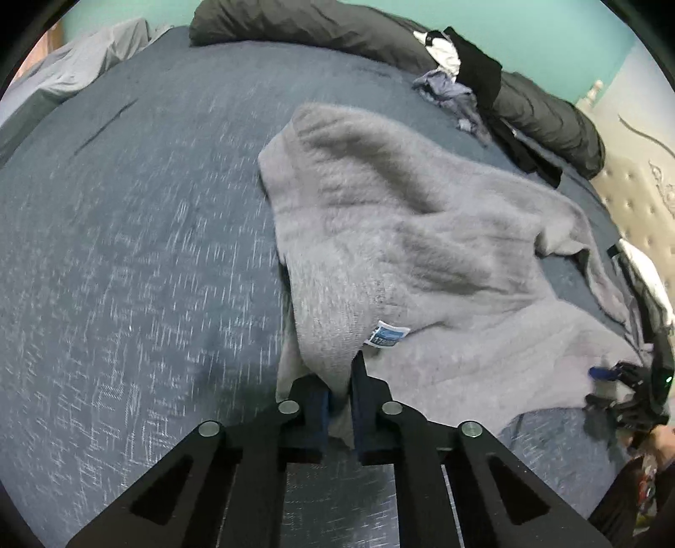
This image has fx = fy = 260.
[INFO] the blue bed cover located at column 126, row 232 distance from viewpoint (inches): 6.2
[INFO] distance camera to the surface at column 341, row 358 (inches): 4.0
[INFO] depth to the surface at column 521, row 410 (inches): 6.4
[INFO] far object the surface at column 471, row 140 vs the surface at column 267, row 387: surface at column 471, row 140
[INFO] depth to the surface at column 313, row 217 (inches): 7.2
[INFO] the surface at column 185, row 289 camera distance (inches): 6.1
